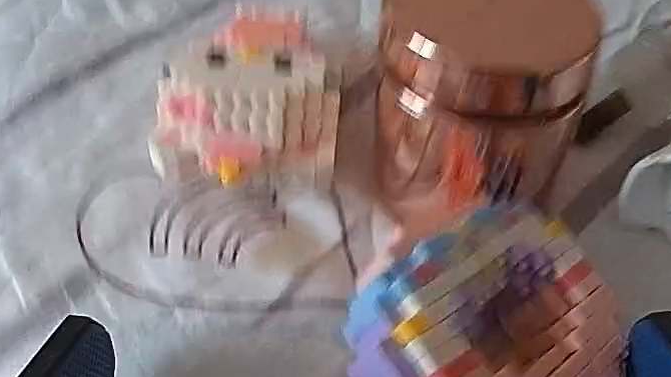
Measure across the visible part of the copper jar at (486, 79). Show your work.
Real size ~ 3.9 cm
Edges: (382, 76), (590, 82)
Size in pixels = sqrt((590 - 382)**2 + (82 - 76)**2) = 208 px
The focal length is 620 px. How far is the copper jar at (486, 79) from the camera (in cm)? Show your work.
Depth = focal length * real size / size in pixels = 620 * 3.9 / 208 = 11.6 cm
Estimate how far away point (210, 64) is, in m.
0.138
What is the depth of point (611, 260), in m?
0.131
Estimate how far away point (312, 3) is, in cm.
19.2
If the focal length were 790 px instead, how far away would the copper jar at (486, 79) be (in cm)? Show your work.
Depth = focal length * real size / size in pixels = 790 * 3.9 / 208 = 14.8 cm
